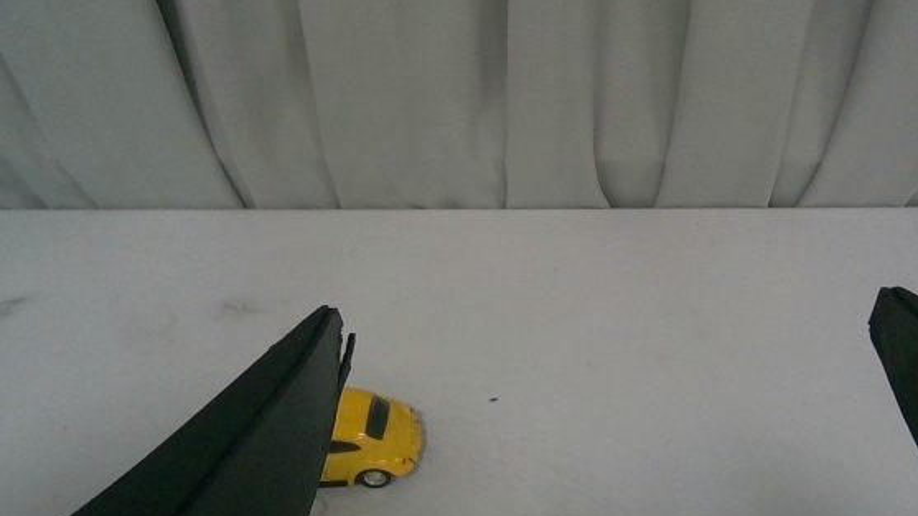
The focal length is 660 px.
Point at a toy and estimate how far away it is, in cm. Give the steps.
Pixel: (374, 447)
Opposite edges: (366, 485), (387, 397)
Span in the image = sqrt((387 - 366)^2 + (485 - 397)^2) = 90 px
Actual span ≈ 4.6 cm
Depth = focal length * actual span / span in the image = 660 * 4.6 / 90 = 33.7 cm
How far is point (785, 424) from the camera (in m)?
0.391
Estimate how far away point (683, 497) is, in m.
0.351
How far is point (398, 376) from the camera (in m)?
0.423
